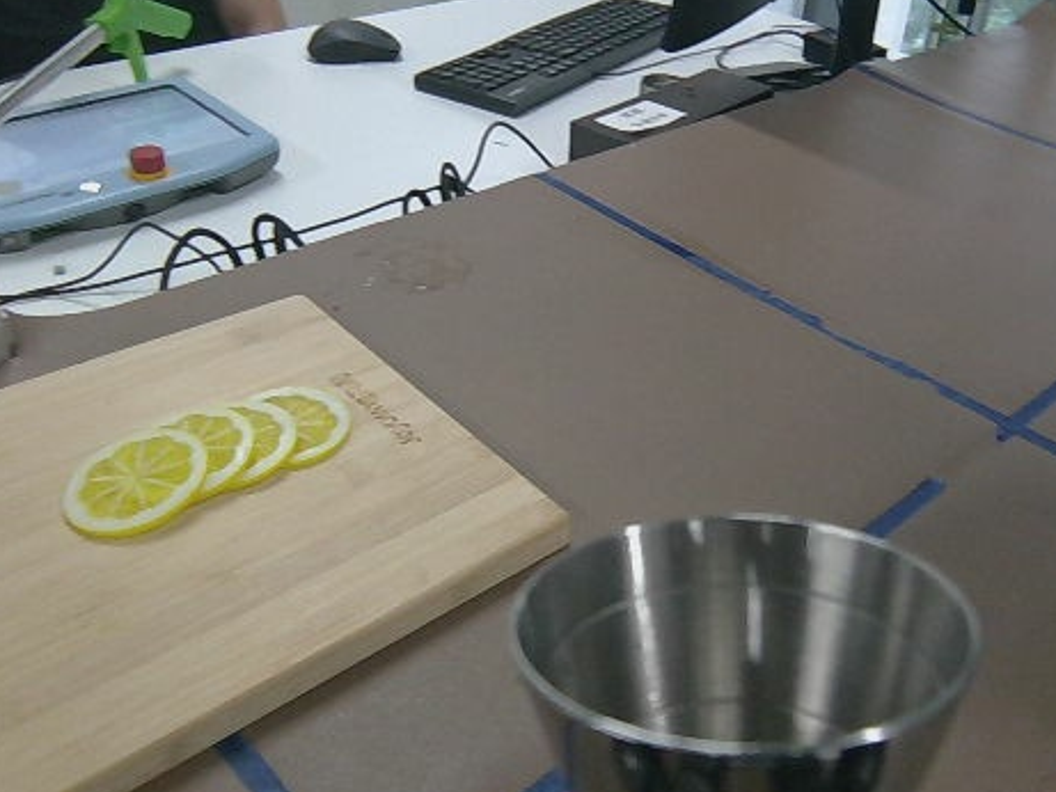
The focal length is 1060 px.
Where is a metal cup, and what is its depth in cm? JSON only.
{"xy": [745, 678], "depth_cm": 13.9}
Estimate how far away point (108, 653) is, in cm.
38.4
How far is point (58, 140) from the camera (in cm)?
94.8
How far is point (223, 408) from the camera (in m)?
0.485
